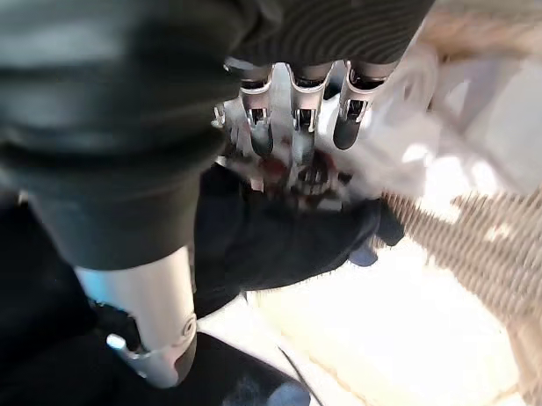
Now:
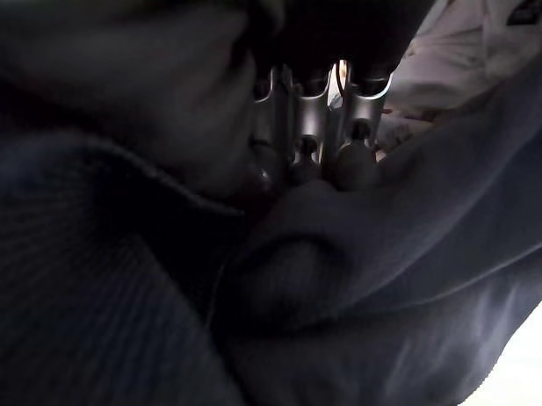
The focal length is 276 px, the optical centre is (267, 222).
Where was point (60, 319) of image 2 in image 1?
on the gripper
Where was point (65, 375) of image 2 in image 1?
on the gripper
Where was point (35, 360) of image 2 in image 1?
on the gripper
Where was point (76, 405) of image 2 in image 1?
on the gripper
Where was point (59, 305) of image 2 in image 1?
on the gripper
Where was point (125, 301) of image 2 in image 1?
on the gripper
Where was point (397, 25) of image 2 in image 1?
on the gripper
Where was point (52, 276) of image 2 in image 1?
on the gripper
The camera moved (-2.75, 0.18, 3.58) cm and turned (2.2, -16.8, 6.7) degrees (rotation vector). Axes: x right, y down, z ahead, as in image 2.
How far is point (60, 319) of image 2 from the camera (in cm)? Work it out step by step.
Same point in image 1: it moves with the camera, so can't triangulate
Estimated depth ≈ 3.7 cm
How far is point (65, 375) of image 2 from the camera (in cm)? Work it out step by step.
Same point in image 1: it moves with the camera, so can't triangulate
Estimated depth ≈ 3.3 cm
